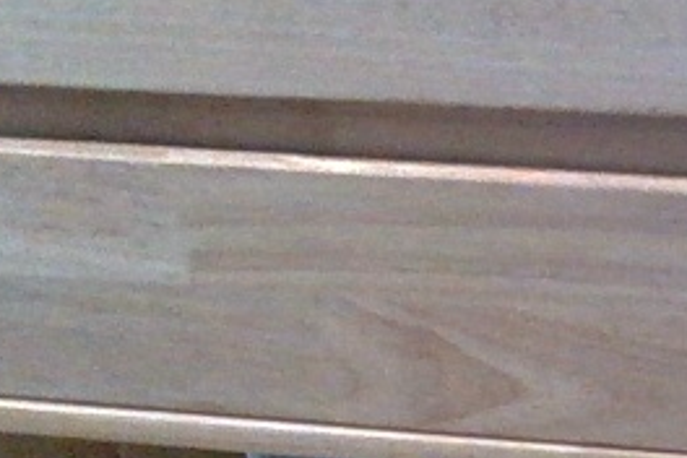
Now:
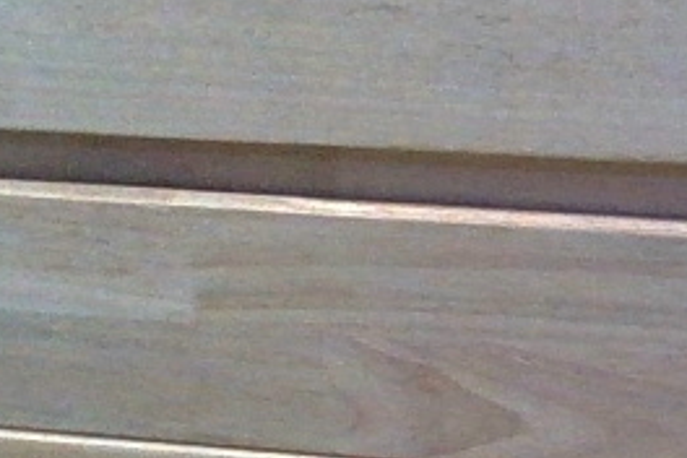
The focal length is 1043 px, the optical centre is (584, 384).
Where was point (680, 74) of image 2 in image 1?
[686, 22]
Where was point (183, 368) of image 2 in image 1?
[177, 332]
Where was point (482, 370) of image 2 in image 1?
[482, 334]
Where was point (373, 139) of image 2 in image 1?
[371, 92]
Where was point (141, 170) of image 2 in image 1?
[134, 127]
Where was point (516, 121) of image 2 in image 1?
[517, 72]
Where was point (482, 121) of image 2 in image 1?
[483, 72]
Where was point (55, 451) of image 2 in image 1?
[47, 419]
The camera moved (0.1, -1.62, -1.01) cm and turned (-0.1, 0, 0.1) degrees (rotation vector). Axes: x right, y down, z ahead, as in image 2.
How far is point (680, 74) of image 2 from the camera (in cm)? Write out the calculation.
In image 1: (686, 22)
Lens distortion: small
Without the rotation = (686, 22) rotated by (0.1, 0, -0.1) degrees = (685, 20)
Parallax in y = 20 - 74 = -54 px
Pixels from centre = 20 - 384 = -364 px
Depth = (focal length * move down - pixels from centre * move ahead) / parallax = (1043 * (-1.62) - (-364) * (-1.01)) / (-54) = (-1689.66 - 367.64) / (-54) = -2057.3 / (-54) = 38.1 cm
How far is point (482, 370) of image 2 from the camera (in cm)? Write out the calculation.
In image 1: (482, 334)
Lens distortion: small
Without the rotation = (482, 334) rotated by (0.1, 0, -0.1) degrees = (482, 332)
Parallax in y = 332 - 370 = -38 px
Pixels from centre = 332 - 384 = -52 px
Depth = (focal length * move down - pixels from centre * move ahead) / parallax = (1043 * (-1.62) - (-52) * (-1.01)) / (-38) = (-1689.66 - 52.52) / (-38) = -1742.18 / (-38) = 45.8 cm
